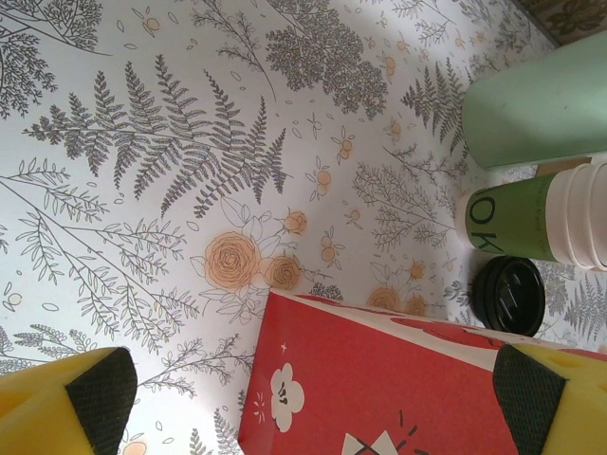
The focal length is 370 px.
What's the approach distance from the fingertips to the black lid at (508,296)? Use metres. 0.259 metres.
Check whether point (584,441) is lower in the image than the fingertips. Yes.
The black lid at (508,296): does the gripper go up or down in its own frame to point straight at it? Down.
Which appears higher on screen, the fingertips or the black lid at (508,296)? The black lid at (508,296).
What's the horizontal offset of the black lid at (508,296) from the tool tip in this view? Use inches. Right by 8.6 inches.
